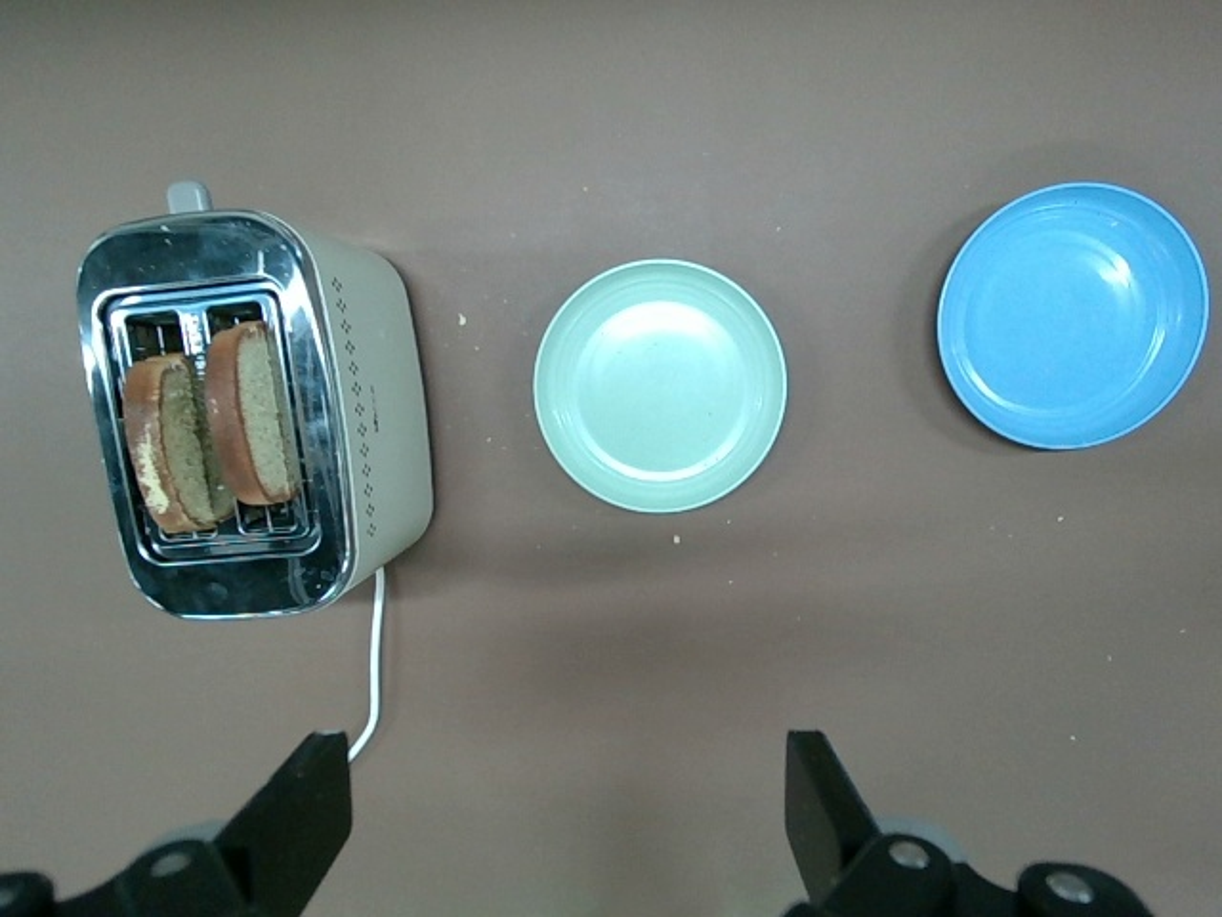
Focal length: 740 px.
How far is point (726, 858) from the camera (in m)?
0.67
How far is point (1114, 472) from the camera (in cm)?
59.0
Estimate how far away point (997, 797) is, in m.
0.64
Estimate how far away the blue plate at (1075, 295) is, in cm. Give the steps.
Real size ≈ 19.8 cm
Edge pixels: (1073, 184), (1073, 447)
Apparent size = 447 - 184 = 263 px
Depth = focal length × real size / apparent size = 740 × 19.8 / 263 = 55.7 cm
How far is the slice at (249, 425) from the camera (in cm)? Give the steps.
Real size ≈ 10.2 cm
Edge pixels: (230, 329), (265, 505)
Apparent size = √((265 - 230)² + (505 - 329)²) = 179 px
Depth = focal length × real size / apparent size = 740 × 10.2 / 179 = 42.2 cm
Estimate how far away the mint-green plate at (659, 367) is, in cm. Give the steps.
Real size ≈ 19.8 cm
Edge pixels: (660, 260), (660, 511)
Apparent size = 511 - 260 = 251 px
Depth = focal length × real size / apparent size = 740 × 19.8 / 251 = 58.4 cm
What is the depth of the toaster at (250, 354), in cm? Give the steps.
Real size ≈ 24.4 cm
Edge pixels: (223, 210), (298, 610)
Apparent size = √((298 - 223)² + (610 - 210)²) = 407 px
Depth = focal length × real size / apparent size = 740 × 24.4 / 407 = 44.4 cm
